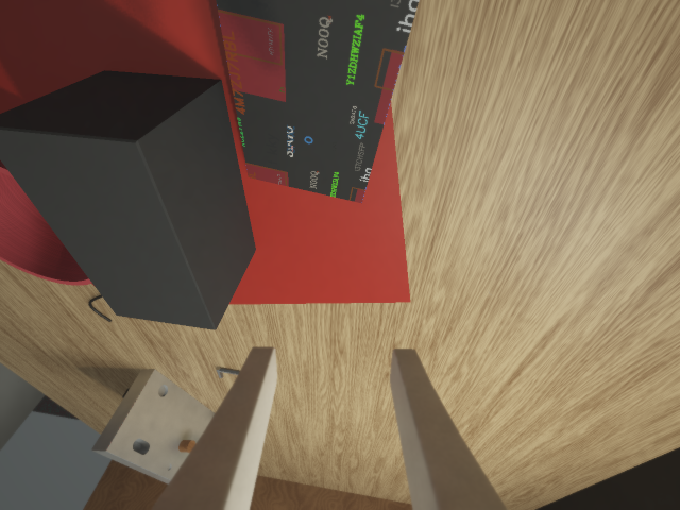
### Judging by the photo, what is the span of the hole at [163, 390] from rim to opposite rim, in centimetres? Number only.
1.7

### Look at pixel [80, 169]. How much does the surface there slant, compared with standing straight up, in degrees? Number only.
90

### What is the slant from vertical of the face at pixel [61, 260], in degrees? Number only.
5

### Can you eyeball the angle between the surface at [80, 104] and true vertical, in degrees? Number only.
0

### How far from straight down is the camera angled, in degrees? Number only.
44

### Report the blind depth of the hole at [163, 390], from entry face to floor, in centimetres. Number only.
0.6

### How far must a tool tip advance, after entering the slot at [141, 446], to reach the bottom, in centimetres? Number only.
1.7

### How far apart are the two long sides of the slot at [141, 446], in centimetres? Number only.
1.5

